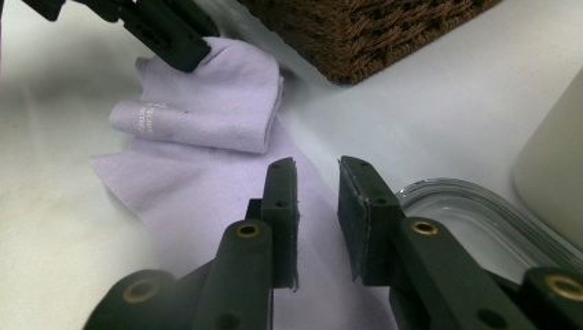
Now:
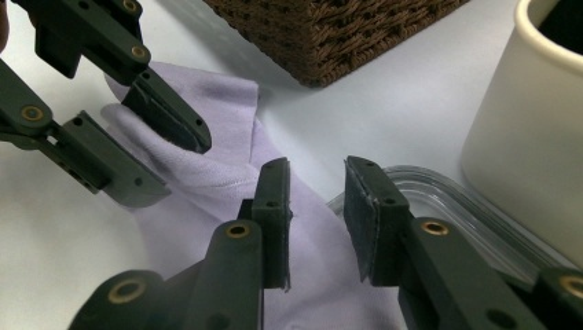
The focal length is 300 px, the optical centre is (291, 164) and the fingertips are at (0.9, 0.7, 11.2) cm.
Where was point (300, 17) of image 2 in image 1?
[335, 5]
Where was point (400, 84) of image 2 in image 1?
[440, 84]
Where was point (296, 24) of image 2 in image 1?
[329, 13]
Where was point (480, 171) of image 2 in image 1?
[540, 189]
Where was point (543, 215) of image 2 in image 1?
out of view
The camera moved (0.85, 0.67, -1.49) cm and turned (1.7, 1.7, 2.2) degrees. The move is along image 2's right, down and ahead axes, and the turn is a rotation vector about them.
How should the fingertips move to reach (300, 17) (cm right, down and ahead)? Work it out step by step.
Same point in image 1: (335, 5)
Lens distortion: small
With the camera's turn undone = (335, 5) rotated by (-1.7, -1.7, -2.2) degrees = (320, 15)
Disparity in x = 320 - 300 = 20 px
Pixels from centre = 320 - 291 = 29 px
Depth = (focal length × move right - pixels from centre × move ahead) / disparity = (300 × 0.85 - 29 × (-1.49)) / 20 = (255 - (-43.21)) / 20 = 298.21 / 20 = 14.9 cm
Right of the camera = (x - centre x) × depth / focal length = (300 - 291) × 14.9 / 300 = 0.4 cm
Down from the camera = (y - centre y) × depth / focal length = (17 - 164) × 14.9 / 300 = -7.3 cm
From the fingertips = (right, down, depth) - fingertips = (0.4, -7.3, 14.9) - (0.9, 0.7, 11.2) = (-0.5, -8.0, 3.7) cm
Between the fingers? no
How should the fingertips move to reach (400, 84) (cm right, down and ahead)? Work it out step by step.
Same point in image 1: (440, 84)
Lens distortion: small
With the camera's turn undone = (440, 84) rotated by (-1.7, -1.7, -2.2) degrees = (425, 89)
Disparity in x = 425 - 400 = 25 px
Pixels from centre = 425 - 291 = 134 px
Depth = (focal length × move right - pixels from centre × move ahead) / disparity = (300 × 0.85 - 134 × (-1.49)) / 25 = (255 - (-199.66)) / 25 = 454.66 / 25 = 18.2 cm
Right of the camera = (x - centre x) × depth / focal length = (400 - 291) × 18.2 / 300 = 6.6 cm
Down from the camera = (y - centre y) × depth / focal length = (84 - 164) × 18.2 / 300 = -4.9 cm
From the fingertips = (right, down, depth) - fingertips = (6.6, -4.9, 18.2) - (0.9, 0.7, 11.2) = (5.7, -5.6, 7.0) cm
Between the fingers? no
